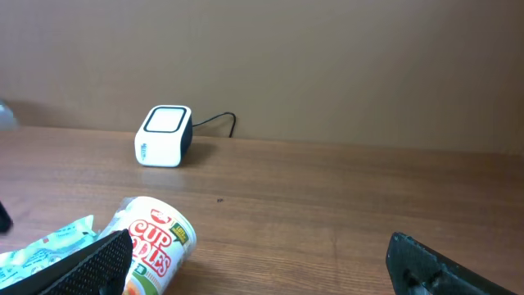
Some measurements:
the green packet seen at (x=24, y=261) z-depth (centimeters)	28.0
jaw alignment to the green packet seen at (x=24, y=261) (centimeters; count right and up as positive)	-25.0, -15.6
